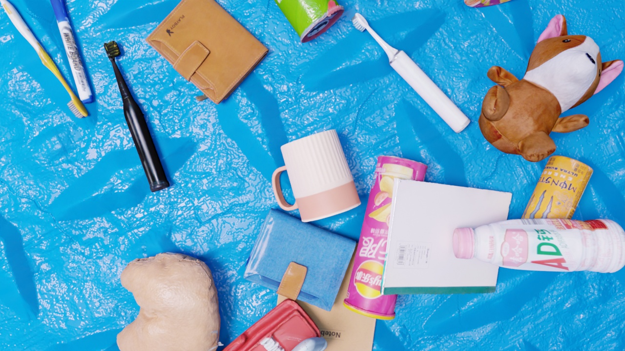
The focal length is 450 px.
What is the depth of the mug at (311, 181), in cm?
60.8
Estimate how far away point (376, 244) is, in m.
0.572
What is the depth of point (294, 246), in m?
0.599
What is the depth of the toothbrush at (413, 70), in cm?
63.0
